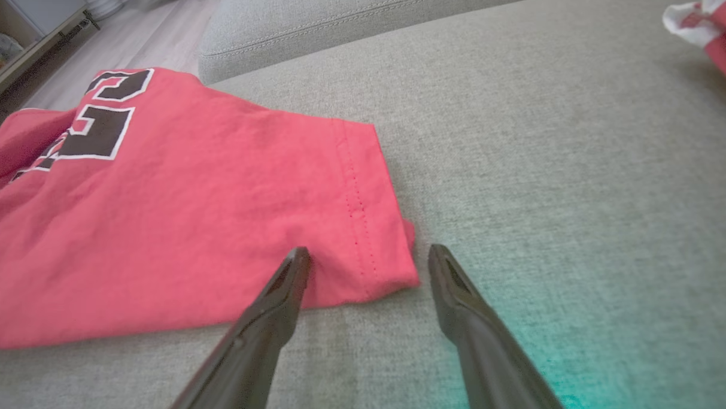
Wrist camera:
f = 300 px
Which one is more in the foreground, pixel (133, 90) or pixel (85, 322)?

Pixel (85, 322) is closer to the camera.

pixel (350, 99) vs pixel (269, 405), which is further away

Pixel (350, 99) is the farther one.

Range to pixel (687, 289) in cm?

8.0 cm from the camera.

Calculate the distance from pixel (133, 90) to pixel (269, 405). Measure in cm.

~20.5 cm

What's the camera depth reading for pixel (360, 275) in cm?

9.6 cm from the camera.

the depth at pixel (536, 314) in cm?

8.5 cm from the camera.

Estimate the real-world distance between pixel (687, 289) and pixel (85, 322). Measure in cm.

~20.5 cm

